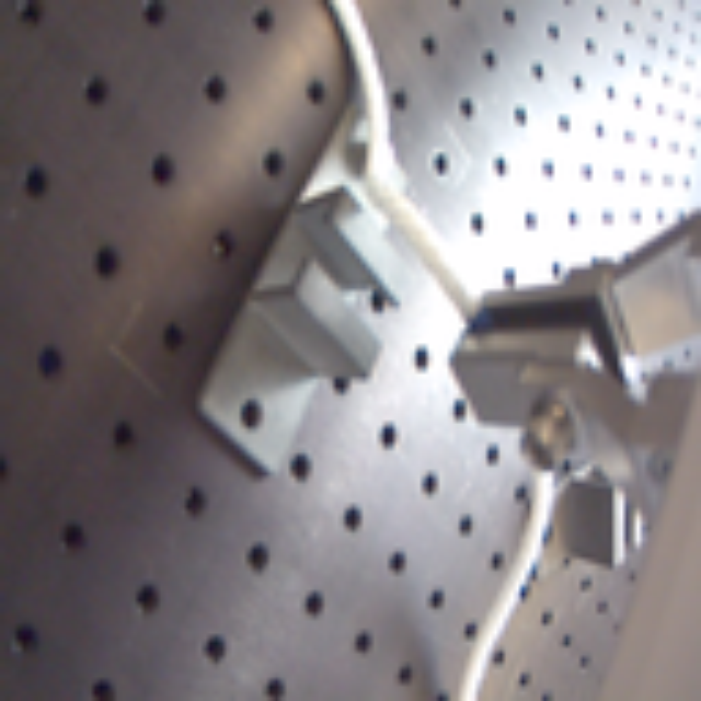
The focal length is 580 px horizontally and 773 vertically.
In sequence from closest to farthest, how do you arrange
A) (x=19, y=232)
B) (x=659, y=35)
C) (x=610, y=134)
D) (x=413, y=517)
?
(x=19, y=232) → (x=413, y=517) → (x=610, y=134) → (x=659, y=35)

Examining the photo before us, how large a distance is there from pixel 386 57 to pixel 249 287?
3.14 inches

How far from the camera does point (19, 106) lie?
12.1 cm

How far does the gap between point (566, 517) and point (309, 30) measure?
192mm

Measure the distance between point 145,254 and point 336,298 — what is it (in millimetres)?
51

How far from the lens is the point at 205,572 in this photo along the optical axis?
15.4 cm

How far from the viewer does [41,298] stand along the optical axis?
0.13 meters

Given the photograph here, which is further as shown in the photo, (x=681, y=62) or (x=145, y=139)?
(x=681, y=62)

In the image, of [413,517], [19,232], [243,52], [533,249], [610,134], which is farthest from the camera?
[610,134]

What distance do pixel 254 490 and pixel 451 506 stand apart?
0.08 meters

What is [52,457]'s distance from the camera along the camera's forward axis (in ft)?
0.42

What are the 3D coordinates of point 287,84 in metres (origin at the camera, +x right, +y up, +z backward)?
(-0.021, 0.061, -0.166)

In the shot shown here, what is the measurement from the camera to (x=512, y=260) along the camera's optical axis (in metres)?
0.23

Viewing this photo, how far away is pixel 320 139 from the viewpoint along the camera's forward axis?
174 mm

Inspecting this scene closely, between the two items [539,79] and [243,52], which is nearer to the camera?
[243,52]

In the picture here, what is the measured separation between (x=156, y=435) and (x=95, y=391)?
0.02 metres

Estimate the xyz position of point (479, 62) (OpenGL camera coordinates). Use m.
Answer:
(0.050, 0.088, -0.217)

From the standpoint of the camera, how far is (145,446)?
0.14 meters

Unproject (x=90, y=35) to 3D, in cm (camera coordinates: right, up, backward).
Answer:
(-6.9, 6.3, -13.1)

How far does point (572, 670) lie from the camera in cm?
26.9

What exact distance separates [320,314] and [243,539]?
0.06 m

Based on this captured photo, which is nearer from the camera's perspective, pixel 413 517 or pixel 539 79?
pixel 413 517

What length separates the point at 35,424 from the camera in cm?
12.6
